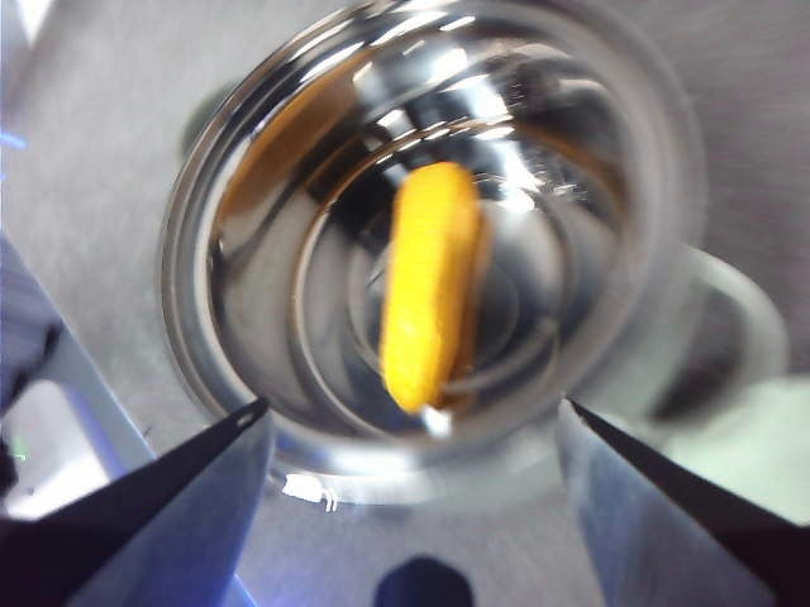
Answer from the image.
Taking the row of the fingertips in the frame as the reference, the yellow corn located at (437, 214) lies above it.
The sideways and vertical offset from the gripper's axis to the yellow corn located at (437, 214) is 12 millimeters right and 10 millimeters up.
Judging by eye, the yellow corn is 287 millimeters from the camera.
